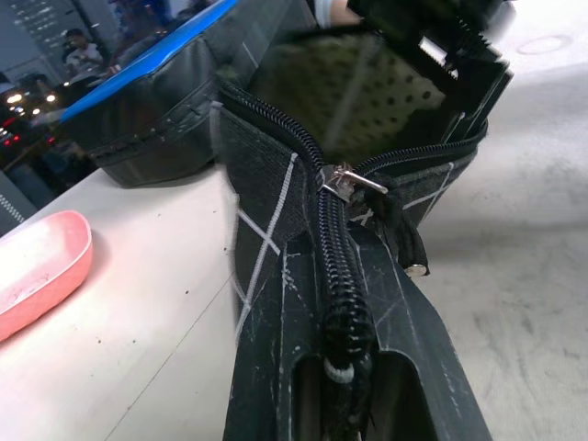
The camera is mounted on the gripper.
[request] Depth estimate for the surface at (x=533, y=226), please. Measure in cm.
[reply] Around 19.0cm.
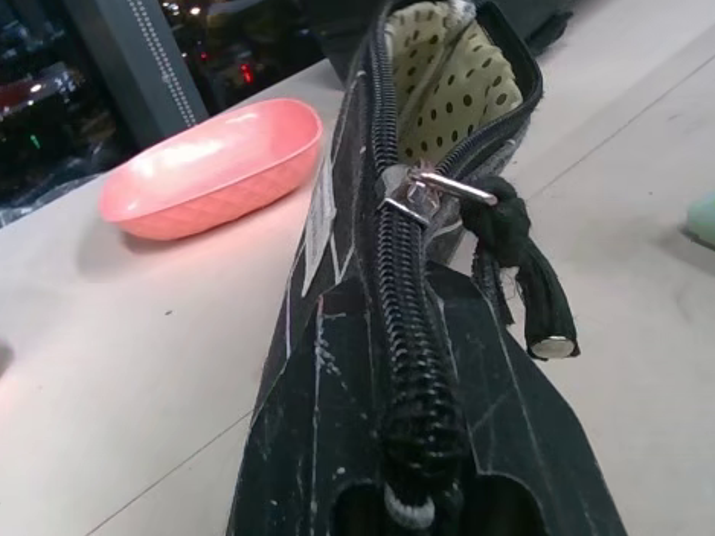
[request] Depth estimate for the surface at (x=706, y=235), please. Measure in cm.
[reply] Around 21.4cm.
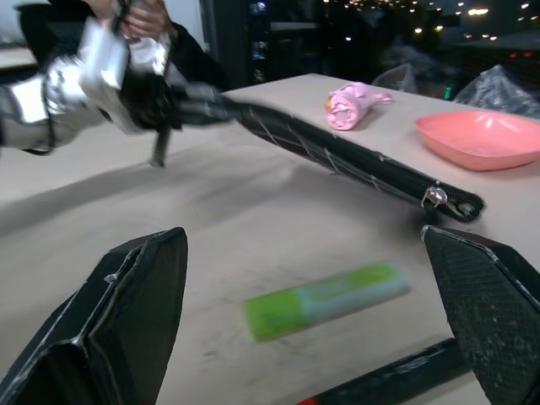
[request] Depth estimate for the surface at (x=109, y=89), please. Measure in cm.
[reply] Around 24.9cm.
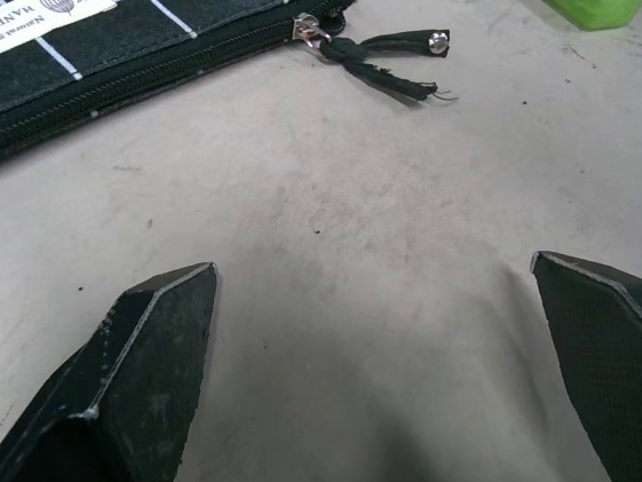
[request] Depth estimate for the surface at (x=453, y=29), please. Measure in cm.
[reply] Around 18.9cm.
